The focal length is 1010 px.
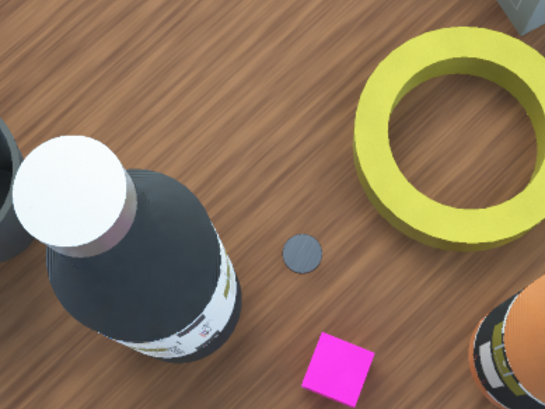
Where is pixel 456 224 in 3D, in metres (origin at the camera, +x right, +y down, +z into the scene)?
(0.085, 0.009, 0.469)

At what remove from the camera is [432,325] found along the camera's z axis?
1.586 feet

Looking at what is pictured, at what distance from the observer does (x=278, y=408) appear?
1.568ft

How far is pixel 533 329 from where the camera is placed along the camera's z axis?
0.364 m

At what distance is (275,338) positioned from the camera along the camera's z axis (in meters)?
0.485

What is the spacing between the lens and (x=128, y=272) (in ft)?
1.021

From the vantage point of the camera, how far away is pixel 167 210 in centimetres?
32.7

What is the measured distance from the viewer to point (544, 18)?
1.655ft

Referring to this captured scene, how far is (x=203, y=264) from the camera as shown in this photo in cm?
34.7

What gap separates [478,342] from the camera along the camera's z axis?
452mm
